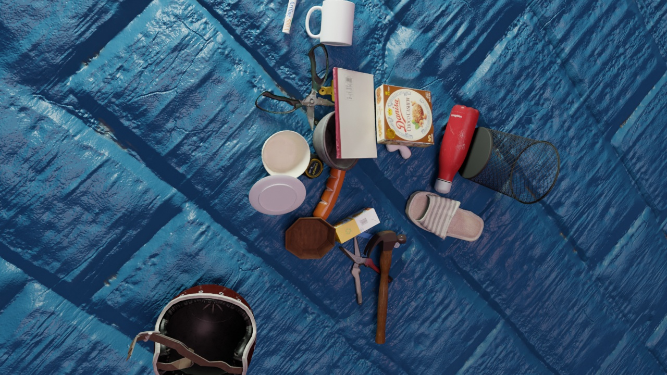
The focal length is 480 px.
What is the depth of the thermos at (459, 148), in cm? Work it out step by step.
Edges: (467, 106), (440, 193)
Actual size across the view ~ 24.4 cm
Apparent size = sqrt((467 - 440)**2 + (193 - 106)**2) = 91 px
Depth = focal length * actual size / apparent size = 480 * 24.4 / 91 = 128.7 cm
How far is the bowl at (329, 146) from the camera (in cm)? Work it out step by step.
Edges: (321, 118), (347, 170)
Actual size across the view ~ 13.9 cm
Apparent size = sqrt((347 - 321)**2 + (170 - 118)**2) = 58 px
Depth = focal length * actual size / apparent size = 480 * 13.9 / 58 = 115.0 cm
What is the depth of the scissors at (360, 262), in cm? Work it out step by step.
Edges: (341, 246), (360, 304)
Actual size across the view ~ 16.6 cm
Apparent size = sqrt((360 - 341)**2 + (304 - 246)**2) = 61 px
Depth = focal length * actual size / apparent size = 480 * 16.6 / 61 = 130.6 cm
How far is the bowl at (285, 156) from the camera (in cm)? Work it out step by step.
Edges: (261, 153), (310, 153)
Actual size across the view ~ 11.5 cm
Apparent size = 310 - 261 = 49 px
Depth = focal length * actual size / apparent size = 480 * 11.5 / 49 = 112.7 cm
